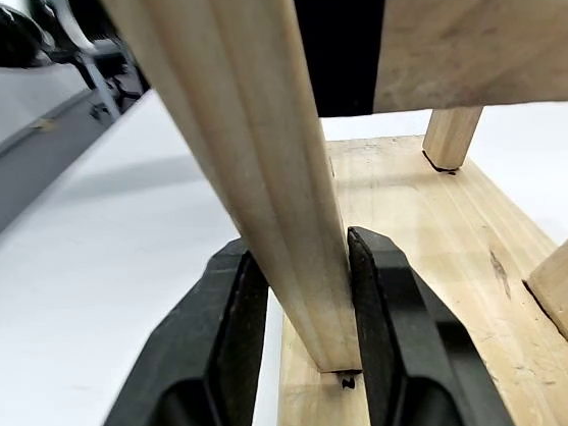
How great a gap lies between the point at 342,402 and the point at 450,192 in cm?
18.6

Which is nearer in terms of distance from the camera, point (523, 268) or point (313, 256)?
point (313, 256)

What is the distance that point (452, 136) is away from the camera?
246 millimetres

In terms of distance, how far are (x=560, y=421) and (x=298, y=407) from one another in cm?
9.7

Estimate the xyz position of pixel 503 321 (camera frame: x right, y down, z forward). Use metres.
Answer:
(0.104, 0.051, 0.140)

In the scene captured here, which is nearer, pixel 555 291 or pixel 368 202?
pixel 555 291

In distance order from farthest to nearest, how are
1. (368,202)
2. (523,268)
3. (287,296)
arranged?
1. (368,202)
2. (523,268)
3. (287,296)

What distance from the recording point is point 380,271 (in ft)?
0.225

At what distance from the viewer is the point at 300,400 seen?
123mm

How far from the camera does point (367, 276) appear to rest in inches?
2.89

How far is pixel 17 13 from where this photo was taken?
23.5 cm

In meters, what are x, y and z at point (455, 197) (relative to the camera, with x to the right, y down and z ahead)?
(0.133, -0.012, 0.234)

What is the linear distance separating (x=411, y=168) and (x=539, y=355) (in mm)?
181

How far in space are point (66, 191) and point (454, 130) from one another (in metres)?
0.391

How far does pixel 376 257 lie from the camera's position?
0.241 feet

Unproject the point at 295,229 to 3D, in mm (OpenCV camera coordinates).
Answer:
(3, 4, 68)

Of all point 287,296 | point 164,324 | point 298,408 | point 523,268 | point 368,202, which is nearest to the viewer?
point 164,324

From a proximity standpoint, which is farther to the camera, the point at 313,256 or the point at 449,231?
the point at 449,231

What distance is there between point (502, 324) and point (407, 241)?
7.2 cm

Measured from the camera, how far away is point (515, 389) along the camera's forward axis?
0.379ft

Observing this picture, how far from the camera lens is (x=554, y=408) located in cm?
10.8

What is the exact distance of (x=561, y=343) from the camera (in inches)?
5.00

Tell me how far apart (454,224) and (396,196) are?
50 mm
